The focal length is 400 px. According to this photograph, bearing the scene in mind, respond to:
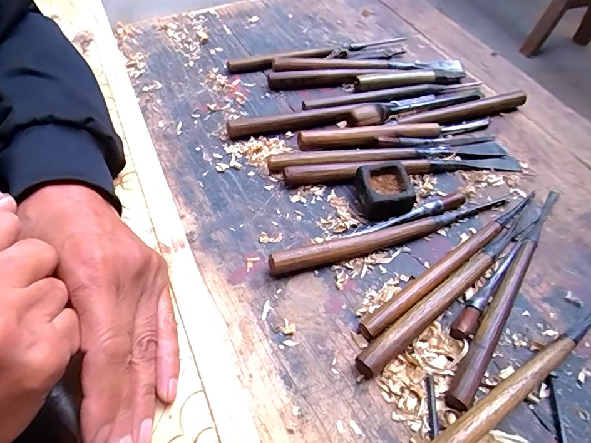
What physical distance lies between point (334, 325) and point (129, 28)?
19.67 inches

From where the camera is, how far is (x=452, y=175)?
418 millimetres

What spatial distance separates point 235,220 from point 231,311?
0.091m

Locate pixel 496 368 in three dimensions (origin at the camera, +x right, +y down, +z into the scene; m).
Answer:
(0.154, 0.112, 0.303)

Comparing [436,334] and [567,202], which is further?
[567,202]

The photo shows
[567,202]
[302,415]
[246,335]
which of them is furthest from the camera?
[567,202]

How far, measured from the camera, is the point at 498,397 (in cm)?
26.9

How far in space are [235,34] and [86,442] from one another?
53.6cm

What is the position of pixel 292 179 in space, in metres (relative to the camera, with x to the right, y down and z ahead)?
(-0.003, -0.042, 0.392)

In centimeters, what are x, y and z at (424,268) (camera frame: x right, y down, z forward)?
(11.4, 4.2, 35.0)

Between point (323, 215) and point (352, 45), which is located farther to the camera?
point (352, 45)

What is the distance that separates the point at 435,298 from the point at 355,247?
76 mm

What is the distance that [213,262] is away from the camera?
339mm

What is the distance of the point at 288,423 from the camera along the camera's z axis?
269mm

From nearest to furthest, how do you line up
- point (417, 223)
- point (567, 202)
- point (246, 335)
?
point (246, 335)
point (417, 223)
point (567, 202)

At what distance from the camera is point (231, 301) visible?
1.045ft

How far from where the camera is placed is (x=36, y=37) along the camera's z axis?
0.345 meters

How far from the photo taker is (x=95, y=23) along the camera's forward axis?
49.4 centimetres

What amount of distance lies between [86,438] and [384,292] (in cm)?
22.8

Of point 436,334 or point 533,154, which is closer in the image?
point 436,334

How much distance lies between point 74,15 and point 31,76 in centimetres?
24.4

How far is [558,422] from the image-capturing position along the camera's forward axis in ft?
0.921

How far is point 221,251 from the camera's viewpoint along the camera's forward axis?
34.6 cm
